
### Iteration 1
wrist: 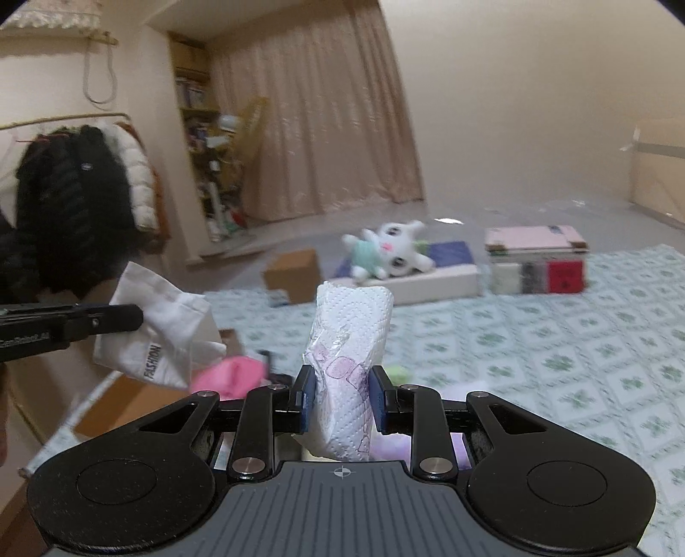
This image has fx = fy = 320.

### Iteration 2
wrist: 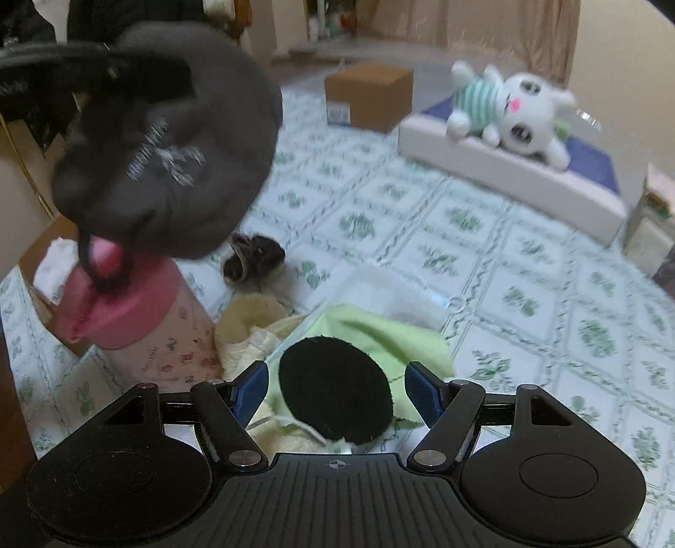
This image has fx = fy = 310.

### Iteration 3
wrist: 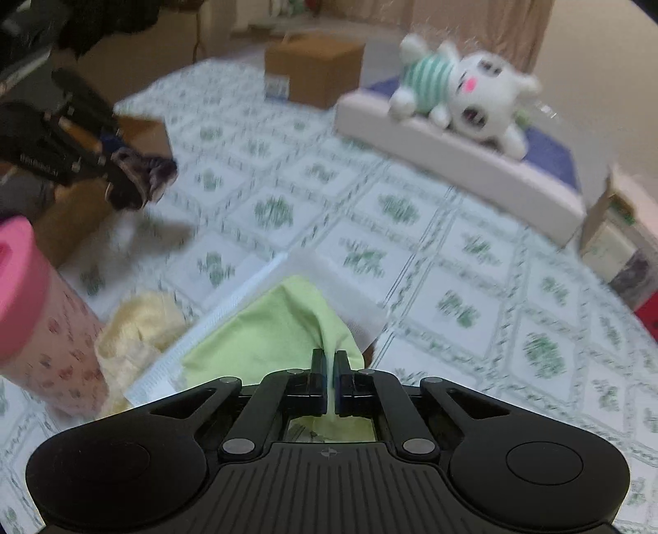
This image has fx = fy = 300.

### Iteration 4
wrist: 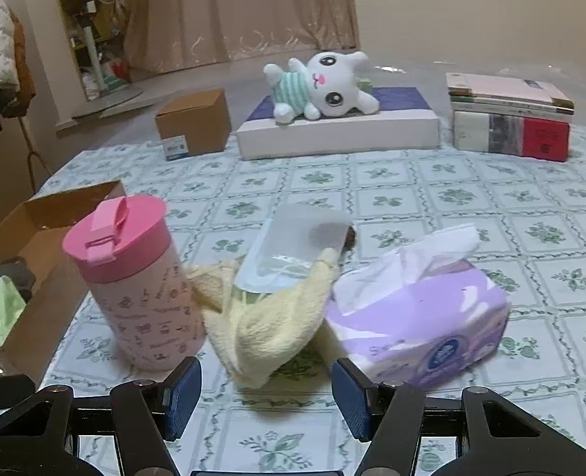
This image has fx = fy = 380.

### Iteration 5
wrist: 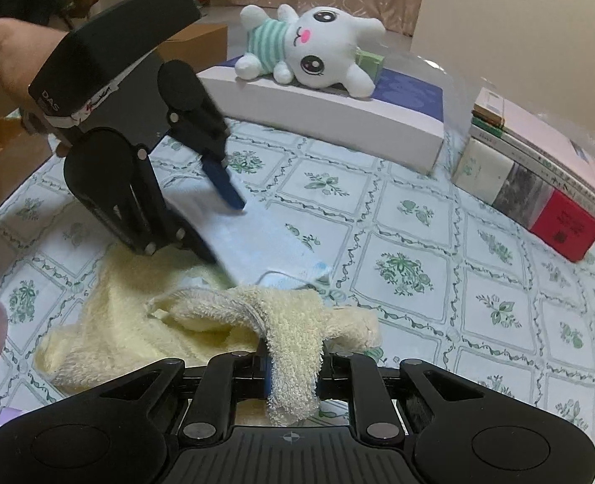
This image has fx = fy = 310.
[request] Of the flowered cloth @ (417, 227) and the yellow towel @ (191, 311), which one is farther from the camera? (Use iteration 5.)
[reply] the flowered cloth
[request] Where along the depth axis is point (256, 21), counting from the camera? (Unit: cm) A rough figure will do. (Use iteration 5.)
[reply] 34 centimeters
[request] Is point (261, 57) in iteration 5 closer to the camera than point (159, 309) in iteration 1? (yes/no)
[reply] no
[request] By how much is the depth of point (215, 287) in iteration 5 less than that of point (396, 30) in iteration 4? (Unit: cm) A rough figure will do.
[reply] 107 centimeters
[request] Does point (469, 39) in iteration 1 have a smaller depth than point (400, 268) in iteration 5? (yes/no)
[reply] no
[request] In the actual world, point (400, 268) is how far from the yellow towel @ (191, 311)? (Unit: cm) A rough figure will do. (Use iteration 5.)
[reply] 18 centimeters
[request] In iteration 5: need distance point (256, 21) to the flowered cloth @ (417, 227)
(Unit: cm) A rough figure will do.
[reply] 33 centimeters
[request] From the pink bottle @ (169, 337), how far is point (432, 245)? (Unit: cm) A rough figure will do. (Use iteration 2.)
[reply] 27 centimeters
